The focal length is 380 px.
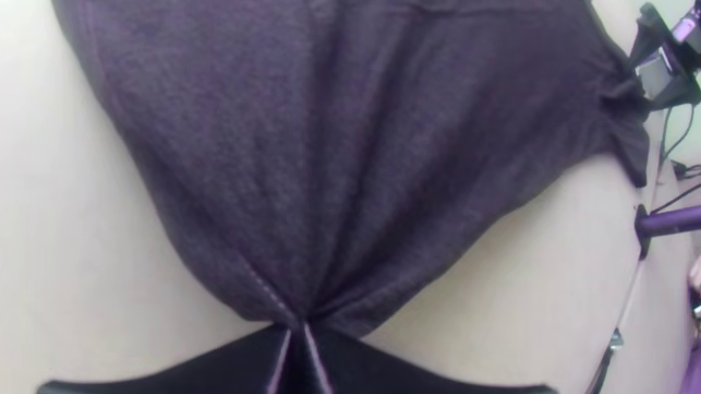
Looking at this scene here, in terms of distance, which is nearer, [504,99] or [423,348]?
[423,348]

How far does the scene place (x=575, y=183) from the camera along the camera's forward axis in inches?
12.57

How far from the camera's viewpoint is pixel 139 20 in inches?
7.25

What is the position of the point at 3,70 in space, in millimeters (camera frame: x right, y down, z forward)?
(-213, -90, 152)

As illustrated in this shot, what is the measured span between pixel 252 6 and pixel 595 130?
14.17 inches

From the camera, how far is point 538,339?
262 mm

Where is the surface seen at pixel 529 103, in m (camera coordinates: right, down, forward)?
(0.161, -0.085, 0.303)

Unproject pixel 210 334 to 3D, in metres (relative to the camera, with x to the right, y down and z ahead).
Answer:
(-0.071, 0.070, 0.174)

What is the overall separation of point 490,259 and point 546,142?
128 mm

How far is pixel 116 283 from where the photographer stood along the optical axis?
161mm

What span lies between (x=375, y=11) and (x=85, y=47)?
0.646ft

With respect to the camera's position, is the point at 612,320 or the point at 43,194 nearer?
the point at 43,194

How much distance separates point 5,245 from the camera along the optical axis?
13.8cm

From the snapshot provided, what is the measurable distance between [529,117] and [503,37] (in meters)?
0.08

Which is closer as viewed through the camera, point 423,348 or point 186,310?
point 186,310

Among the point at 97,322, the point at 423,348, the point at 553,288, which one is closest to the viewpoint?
the point at 97,322

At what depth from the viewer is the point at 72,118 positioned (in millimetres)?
167

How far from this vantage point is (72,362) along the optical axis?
141mm

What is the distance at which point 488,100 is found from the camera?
0.912ft

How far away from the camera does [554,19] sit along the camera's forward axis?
38.0 cm

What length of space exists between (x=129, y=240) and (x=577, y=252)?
1.157 feet

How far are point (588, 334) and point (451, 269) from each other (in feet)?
0.62

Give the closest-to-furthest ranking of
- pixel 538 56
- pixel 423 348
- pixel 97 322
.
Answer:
pixel 97 322, pixel 423 348, pixel 538 56
